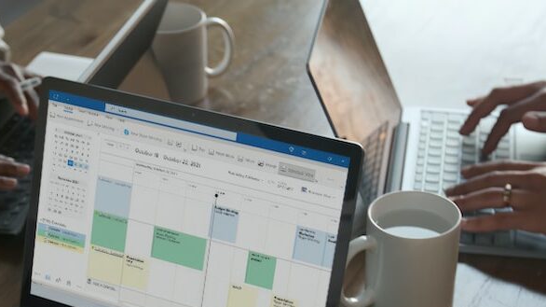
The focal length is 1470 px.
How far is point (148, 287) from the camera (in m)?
1.240
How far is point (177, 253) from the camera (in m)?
1.225
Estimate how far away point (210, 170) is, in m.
1.206
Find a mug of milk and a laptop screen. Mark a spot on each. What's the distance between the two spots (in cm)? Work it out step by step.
Mug of milk: pixel (408, 258), depth ~ 126.5 cm
Laptop screen: pixel (187, 230), depth ~ 121.9 cm
Gap in the image plane ~ 18.9 cm
Depth gap = 126.5 - 121.9 = 4.6 cm
Total distance = sqrt(gap in the image plane**2 + depth gap**2) = sqrt(18.9**2 + 4.6**2) = 19.5 cm
